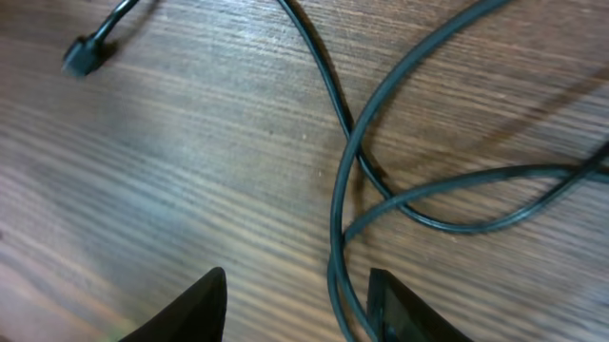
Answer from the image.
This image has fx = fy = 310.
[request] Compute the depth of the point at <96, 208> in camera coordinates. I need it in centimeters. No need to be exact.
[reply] Approx. 17 centimeters.
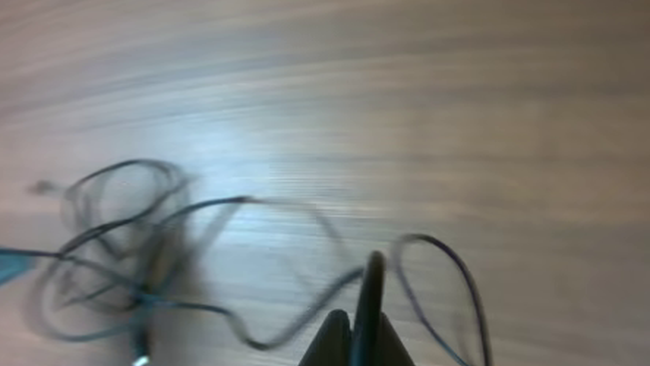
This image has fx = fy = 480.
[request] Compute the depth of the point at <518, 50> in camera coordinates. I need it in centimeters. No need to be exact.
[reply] Approx. 38 centimeters.
